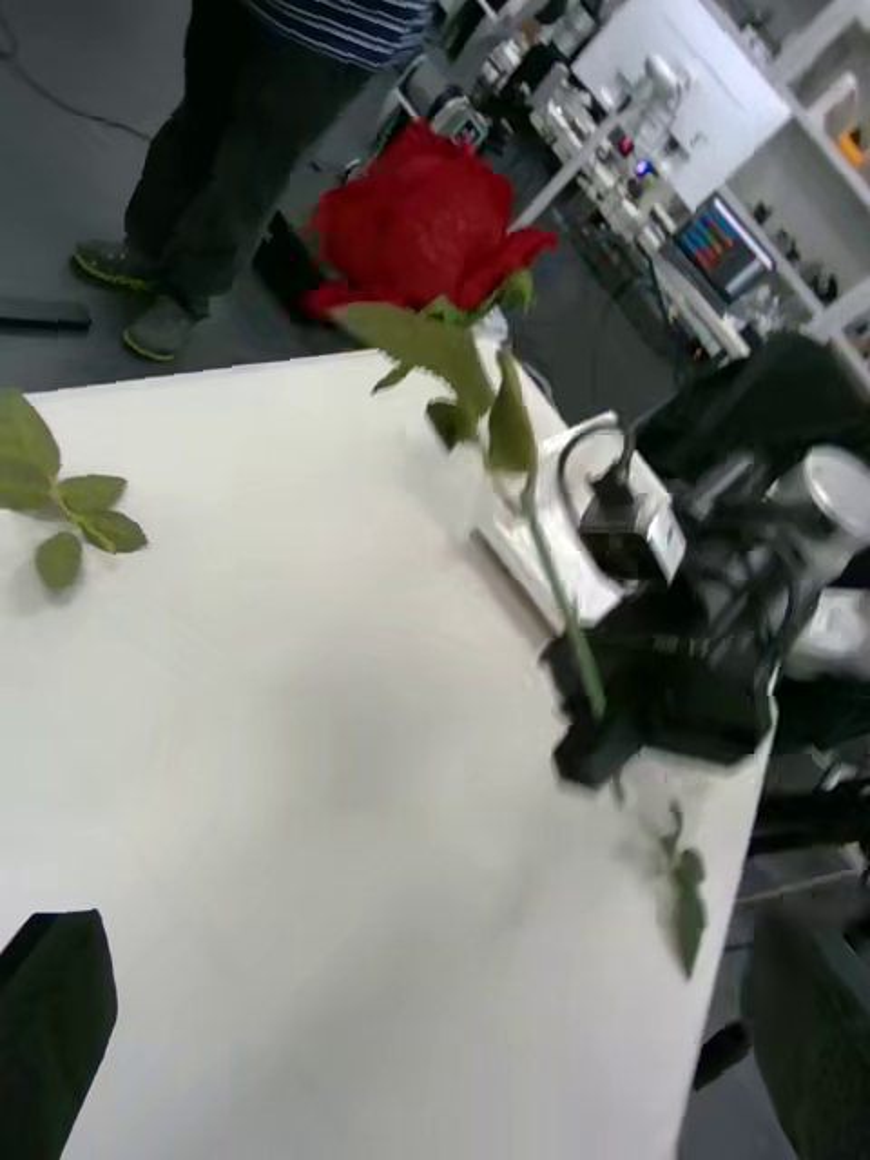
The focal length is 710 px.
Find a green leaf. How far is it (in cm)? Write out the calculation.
Pixel: (58, 562)
Edge pixels: (35, 560), (80, 560)
Apparent span = 80 - 35 = 45 px
Actual span ≈ 2.6 cm
Depth = focal length · actual span / apparent span = 710 · 2.6 / 45 = 41.0 cm
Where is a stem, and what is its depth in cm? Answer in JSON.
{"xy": [584, 658], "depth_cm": 37.1}
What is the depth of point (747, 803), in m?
0.856
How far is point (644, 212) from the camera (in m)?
2.850
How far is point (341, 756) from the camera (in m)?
0.515
